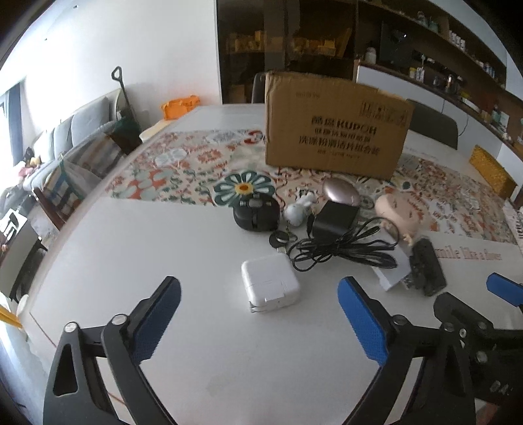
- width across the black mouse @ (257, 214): 53 mm
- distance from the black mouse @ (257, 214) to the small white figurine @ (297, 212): 46 mm
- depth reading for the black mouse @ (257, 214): 219 mm
